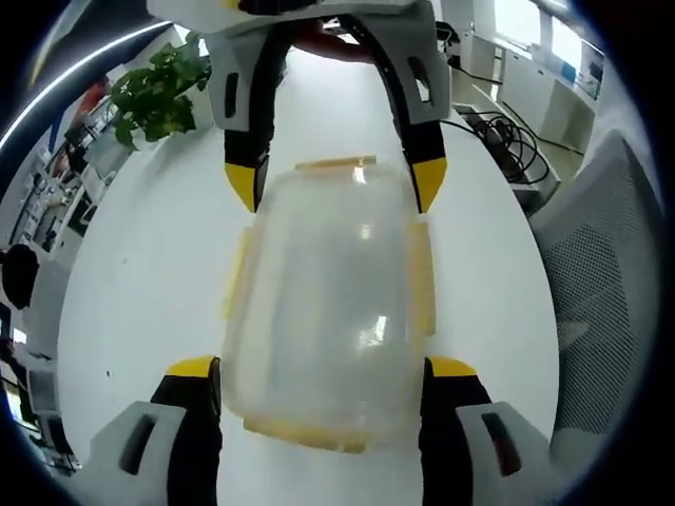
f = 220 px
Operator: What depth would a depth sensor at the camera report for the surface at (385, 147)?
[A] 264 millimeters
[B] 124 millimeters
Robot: [A]
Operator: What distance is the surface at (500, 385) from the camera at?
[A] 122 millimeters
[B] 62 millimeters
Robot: [A]
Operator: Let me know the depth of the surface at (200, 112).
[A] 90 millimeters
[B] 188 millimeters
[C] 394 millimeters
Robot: [C]
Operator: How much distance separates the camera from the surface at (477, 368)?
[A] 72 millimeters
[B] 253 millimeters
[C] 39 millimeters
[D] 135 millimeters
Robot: [D]
